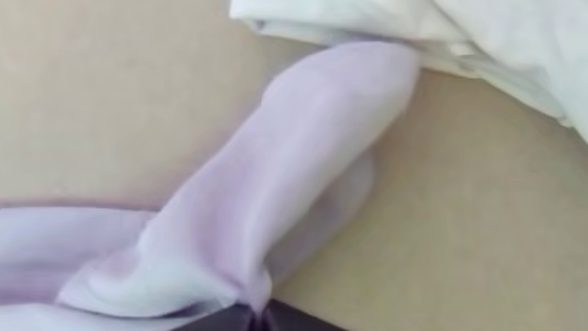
- Please report the distance between the lens and the spot at pixel <56, 185>. Report lengths in cm. Answer in a sentence.
- The z-distance from the camera to the spot at pixel <56, 185> is 28.0 cm.
- What's the range from the camera to the spot at pixel <435, 281>, in cm? Answer in a sentence.
- The range from the camera to the spot at pixel <435, 281> is 26.1 cm.
- Compute the depth of the spot at pixel <19, 277> in camera coordinates. Report lengths in cm. Answer in a sentence.
- The camera is separated from the spot at pixel <19, 277> by 26.0 cm.
- Measure the straight-line distance from the spot at pixel <435, 281> to the spot at pixel <492, 213>. Report lengths in cm. Reply in plain English.
- Straight-line distance, the spot at pixel <435, 281> to the spot at pixel <492, 213>: 4.8 cm.
- How far does the camera sit from the spot at pixel <492, 213>, in cm? Answer in a sentence.
- The spot at pixel <492, 213> appears at a camera distance of 25.9 cm.
- If I'm looking through this camera, how far away is the spot at pixel <164, 28>, in cm? Answer in a sentence.
- The spot at pixel <164, 28> has a depth from the camera of 27.5 cm.
- At what distance from the camera does the spot at pixel <294, 49> appear, in cm? Answer in a sentence.
- From where the picture was taken, the spot at pixel <294, 49> is about 26.9 cm away.
- Quick one: depth of the spot at pixel <535, 111>, in cm? Answer in a sentence.
- From where the picture was taken, the spot at pixel <535, 111> is about 25.7 cm away.
